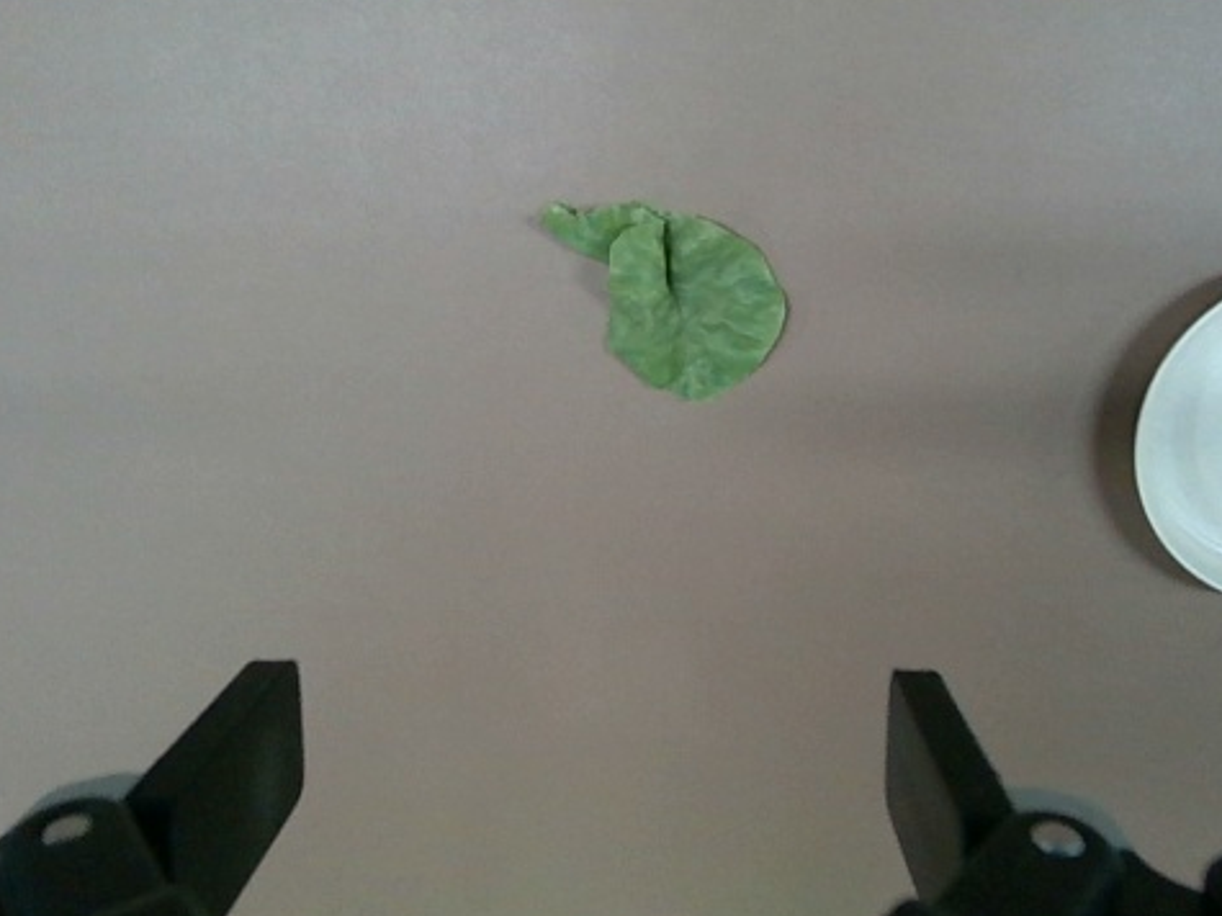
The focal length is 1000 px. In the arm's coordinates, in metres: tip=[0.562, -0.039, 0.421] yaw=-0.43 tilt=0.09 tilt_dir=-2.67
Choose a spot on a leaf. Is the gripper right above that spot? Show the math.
Leaf: pixel (698, 304)
Spot straight below the gripper: (681, 336)
Error right in the picture ≈ 0.010 m
Error up in the picture ≈ 0.018 m
Picture right, in the arm's axes = (cos(yaw), sin(yaw)) = (cos(-0.43), sin(-0.43)) = (0.909, -0.417)
Picture up, in the arm's axes = (-sin(yaw), cos(yaw)) = (0.417, 0.909)
Move = error right * picture right + error up * picture up = 0.010 * (0.909, -0.417) + 0.018 * (0.417, 0.909) = (0.017, 0.012) m
New position = tip + move = (0.562, -0.039) + (0.017, 0.012) = (0.579, -0.027) m
Distance to move = sqrt(0.017^2 + 0.012^2) = 0.021 m
Lined up (within 0.02 m)? 0.021 >= 0.02, so no
